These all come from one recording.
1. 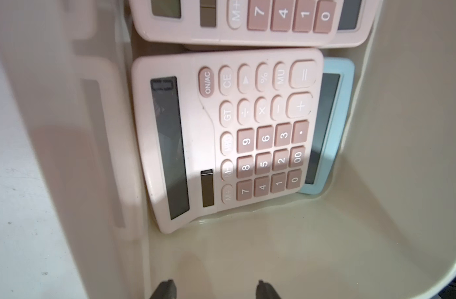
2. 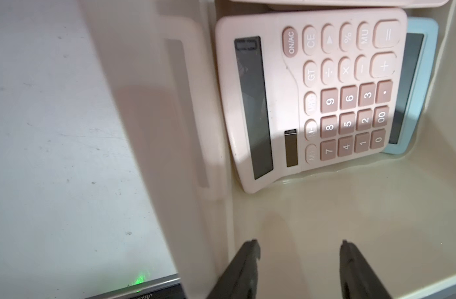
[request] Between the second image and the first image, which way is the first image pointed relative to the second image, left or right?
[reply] right
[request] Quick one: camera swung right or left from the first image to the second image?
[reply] left
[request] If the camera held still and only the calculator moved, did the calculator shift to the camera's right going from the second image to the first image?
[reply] no
